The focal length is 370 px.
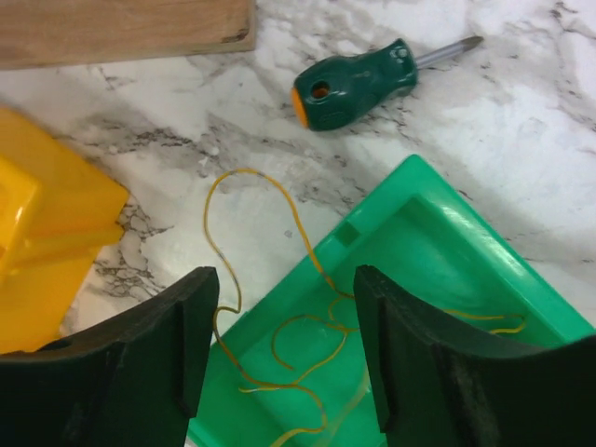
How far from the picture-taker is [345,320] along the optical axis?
0.207 metres

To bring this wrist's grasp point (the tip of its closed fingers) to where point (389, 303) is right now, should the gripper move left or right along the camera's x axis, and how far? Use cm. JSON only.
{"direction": "right", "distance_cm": 3.0}

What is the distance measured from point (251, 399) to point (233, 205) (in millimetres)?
116

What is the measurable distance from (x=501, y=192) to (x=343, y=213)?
0.083 metres

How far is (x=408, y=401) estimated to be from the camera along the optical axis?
7.3 centimetres

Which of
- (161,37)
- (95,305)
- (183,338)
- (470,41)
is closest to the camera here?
(183,338)

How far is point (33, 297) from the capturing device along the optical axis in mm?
190

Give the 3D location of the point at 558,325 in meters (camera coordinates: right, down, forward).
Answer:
(0.084, 0.033, 0.118)

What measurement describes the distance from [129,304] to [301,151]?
14.4 cm

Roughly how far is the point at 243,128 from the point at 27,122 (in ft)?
0.456

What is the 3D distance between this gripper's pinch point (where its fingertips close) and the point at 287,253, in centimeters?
6.2

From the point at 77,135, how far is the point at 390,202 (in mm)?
204

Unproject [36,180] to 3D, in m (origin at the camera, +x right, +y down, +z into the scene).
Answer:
(-0.108, -0.018, 0.148)

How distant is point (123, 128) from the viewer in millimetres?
221

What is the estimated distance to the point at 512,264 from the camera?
117mm

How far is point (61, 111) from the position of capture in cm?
22.6

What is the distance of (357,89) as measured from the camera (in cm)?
16.9

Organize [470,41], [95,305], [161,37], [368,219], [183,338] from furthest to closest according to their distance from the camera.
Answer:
[95,305], [161,37], [470,41], [368,219], [183,338]

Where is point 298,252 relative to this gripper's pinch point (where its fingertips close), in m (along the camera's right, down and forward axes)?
(0.005, -0.004, 0.061)

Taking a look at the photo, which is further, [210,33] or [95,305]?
[95,305]

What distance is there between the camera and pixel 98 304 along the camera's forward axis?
0.768 feet

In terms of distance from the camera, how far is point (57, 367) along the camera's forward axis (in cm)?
4.9

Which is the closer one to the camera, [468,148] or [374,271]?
[374,271]

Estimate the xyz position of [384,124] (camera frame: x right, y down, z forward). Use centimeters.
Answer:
(4.5, -5.4, 19.6)

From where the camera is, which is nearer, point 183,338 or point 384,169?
point 183,338

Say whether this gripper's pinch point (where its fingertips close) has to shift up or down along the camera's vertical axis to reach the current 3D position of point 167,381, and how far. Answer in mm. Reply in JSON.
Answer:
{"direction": "down", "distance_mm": 18}

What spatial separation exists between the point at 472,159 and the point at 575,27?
0.078 m
